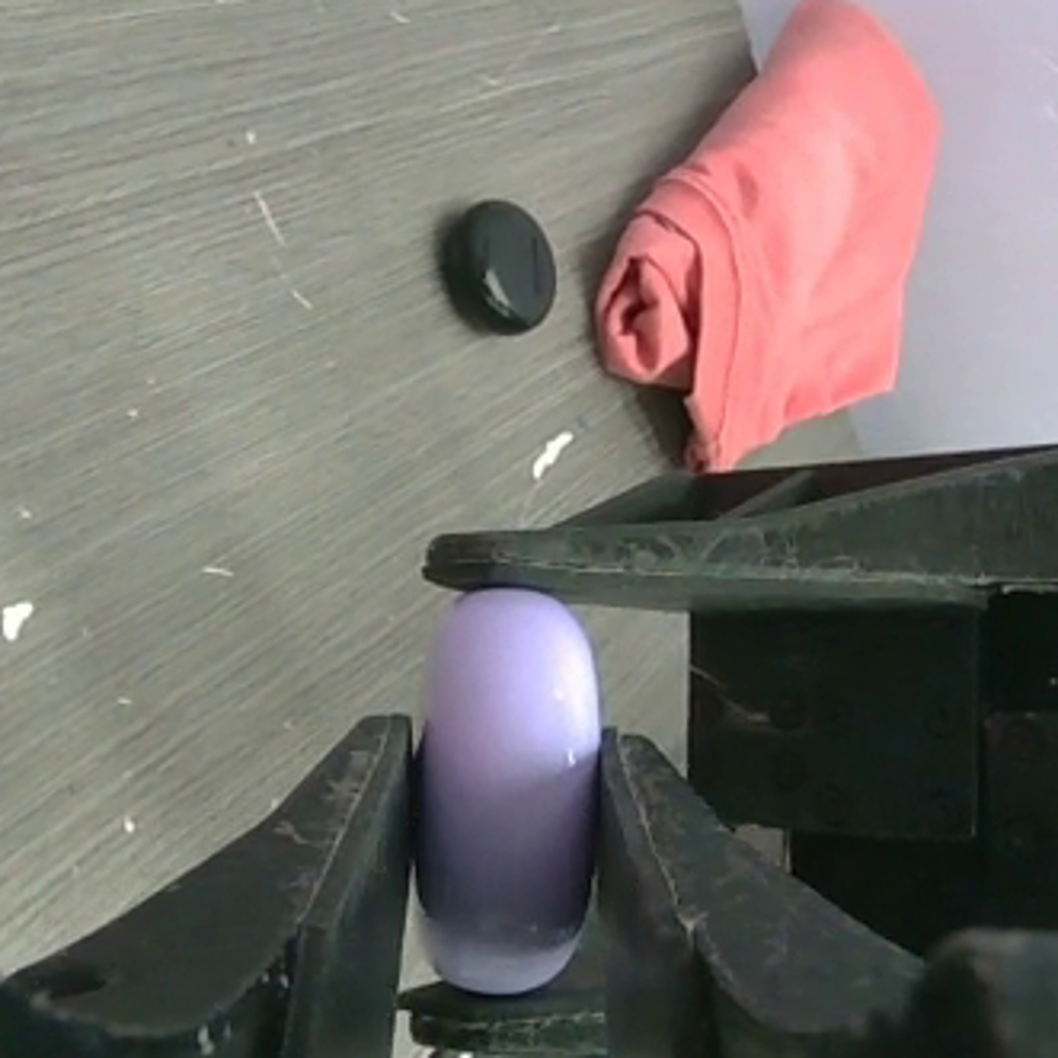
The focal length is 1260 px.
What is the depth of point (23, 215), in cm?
32.4
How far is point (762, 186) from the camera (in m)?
0.551
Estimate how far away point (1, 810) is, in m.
0.306
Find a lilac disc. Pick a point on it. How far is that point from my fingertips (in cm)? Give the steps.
Where the fingertips would meet: at (496, 745), depth: about 14.9 cm
Lilac disc: at (509, 717), depth: about 13.4 cm
Forward = object depth - fingertip depth = 13.4 - 14.9 = -1.5 cm
Right of the fingertips: about 0.2 cm
Down from the fingertips: about -0.5 cm
Distance = sqrt(forward^2 + right^2 + down^2) = sqrt((-1.5)^2 + 0.2^2 + (-0.5)^2) = 1.6 cm
